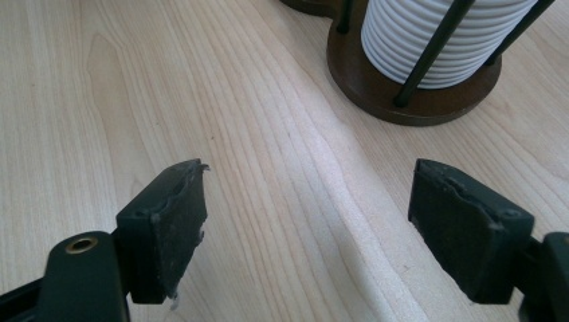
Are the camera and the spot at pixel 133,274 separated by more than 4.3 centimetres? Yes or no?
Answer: yes
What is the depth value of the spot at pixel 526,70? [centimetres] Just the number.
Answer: 18.8
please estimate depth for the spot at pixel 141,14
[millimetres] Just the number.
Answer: 222
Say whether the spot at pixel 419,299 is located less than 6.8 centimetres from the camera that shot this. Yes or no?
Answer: no
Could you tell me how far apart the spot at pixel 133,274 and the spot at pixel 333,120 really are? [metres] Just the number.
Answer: 0.140
